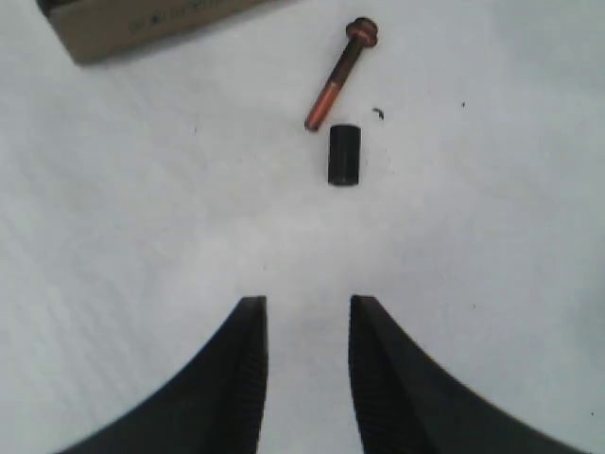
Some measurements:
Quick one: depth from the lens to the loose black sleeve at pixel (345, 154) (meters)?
about 0.252 meters
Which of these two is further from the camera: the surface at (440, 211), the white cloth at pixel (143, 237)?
the surface at (440, 211)
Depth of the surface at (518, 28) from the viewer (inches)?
about 12.0 inches
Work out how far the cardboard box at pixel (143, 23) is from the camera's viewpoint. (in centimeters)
about 22.2 centimeters
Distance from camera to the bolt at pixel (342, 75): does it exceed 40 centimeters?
nope
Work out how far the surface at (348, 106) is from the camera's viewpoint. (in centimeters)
about 27.1 centimeters
